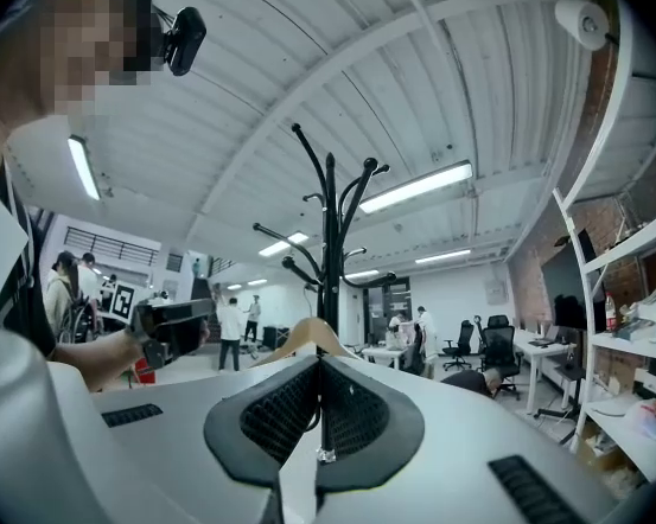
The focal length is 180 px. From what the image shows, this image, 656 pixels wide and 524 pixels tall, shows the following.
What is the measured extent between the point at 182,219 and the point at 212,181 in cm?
149.8

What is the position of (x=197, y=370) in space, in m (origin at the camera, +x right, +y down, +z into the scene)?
(-2.646, 2.217, 2.757)

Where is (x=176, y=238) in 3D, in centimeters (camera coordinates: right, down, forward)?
(-324.9, -53.2, 309.4)

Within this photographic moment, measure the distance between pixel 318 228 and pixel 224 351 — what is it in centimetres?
318.3

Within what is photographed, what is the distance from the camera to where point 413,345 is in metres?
2.54

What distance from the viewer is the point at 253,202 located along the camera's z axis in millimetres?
2476

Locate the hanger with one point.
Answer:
(307,336)

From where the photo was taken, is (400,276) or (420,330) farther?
(400,276)

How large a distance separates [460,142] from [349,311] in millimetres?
4355

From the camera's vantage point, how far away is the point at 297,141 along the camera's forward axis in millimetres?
1574

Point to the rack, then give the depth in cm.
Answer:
(329,236), 39.5 cm

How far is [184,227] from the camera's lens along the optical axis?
3.02 m

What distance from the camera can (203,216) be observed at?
2329mm

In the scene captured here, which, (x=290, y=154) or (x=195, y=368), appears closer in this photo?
(x=290, y=154)

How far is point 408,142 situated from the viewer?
5.076 ft

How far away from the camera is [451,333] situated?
4.15 meters

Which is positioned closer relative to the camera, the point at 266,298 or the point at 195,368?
the point at 195,368

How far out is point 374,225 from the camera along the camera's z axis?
9.153ft

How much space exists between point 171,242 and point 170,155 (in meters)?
2.32
